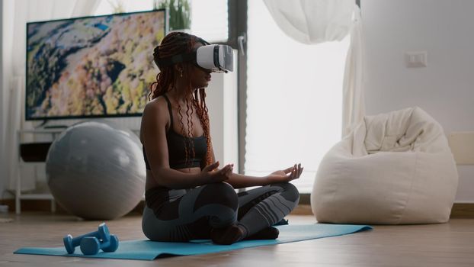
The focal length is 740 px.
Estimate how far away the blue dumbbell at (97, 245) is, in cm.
245.7
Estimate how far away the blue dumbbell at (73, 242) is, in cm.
251.2
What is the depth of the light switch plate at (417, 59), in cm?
504.7
